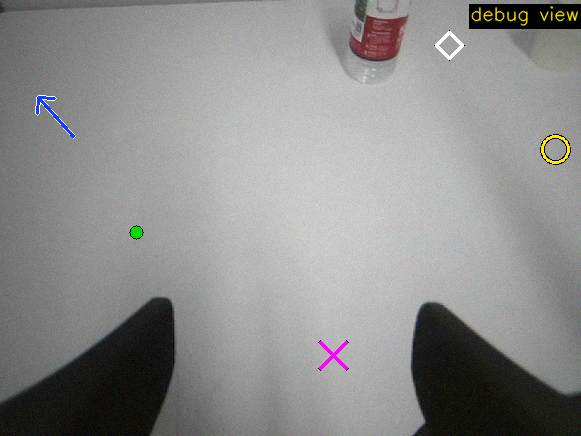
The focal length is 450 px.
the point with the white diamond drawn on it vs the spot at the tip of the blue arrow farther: the point with the white diamond drawn on it
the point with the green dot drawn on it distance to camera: 40.5 cm
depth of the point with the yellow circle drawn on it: 48.9 cm
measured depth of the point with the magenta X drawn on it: 34.2 cm
